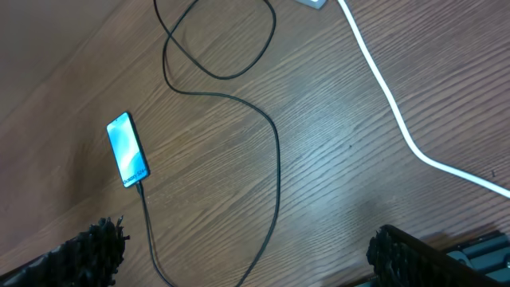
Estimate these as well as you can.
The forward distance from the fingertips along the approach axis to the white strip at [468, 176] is 8.5 in.
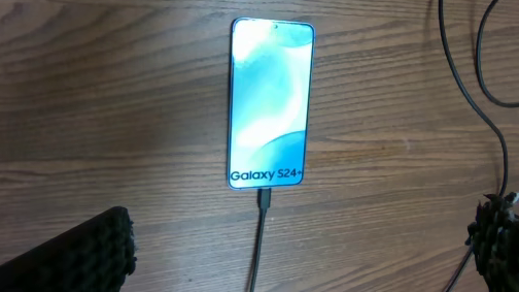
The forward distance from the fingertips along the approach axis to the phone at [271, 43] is 8.8 in.
